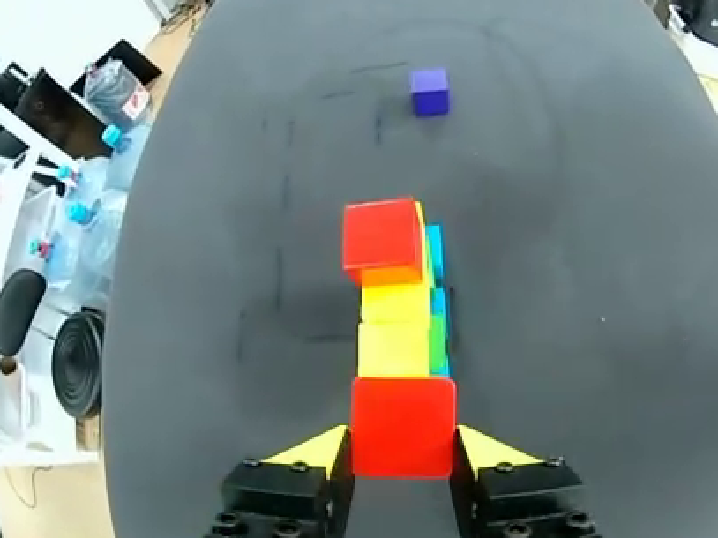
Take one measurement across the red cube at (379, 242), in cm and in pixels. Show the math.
Physical span ≈ 3.3 cm
Edges: (343, 245), (422, 239)
Span in pixels = √((422 − 343)² + (245 − 239)²) = 79 px
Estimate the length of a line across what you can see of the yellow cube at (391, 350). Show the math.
Physical span ≈ 3.2 cm
Edges: (359, 350), (429, 350)
Span in pixels = 429 − 359 = 70 px
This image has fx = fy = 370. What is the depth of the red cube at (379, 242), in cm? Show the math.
Distance from the camera = focal length × physical span / span in pixels = 370 × 3.3 / 79 = 15.5 cm
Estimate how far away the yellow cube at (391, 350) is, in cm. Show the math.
Distance from the camera = focal length × physical span / span in pixels = 370 × 3.2 / 70 = 16.9 cm
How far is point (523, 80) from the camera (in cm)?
30.4
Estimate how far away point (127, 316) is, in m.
0.298
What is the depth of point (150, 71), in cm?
144.1
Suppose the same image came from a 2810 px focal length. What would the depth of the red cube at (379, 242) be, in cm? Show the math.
Distance from the camera = focal length × physical span / span in pixels = 2810 × 3.3 / 79 = 117.4 cm
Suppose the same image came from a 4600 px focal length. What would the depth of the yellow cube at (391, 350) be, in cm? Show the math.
Distance from the camera = focal length × physical span / span in pixels = 4600 × 3.2 / 70 = 210.3 cm
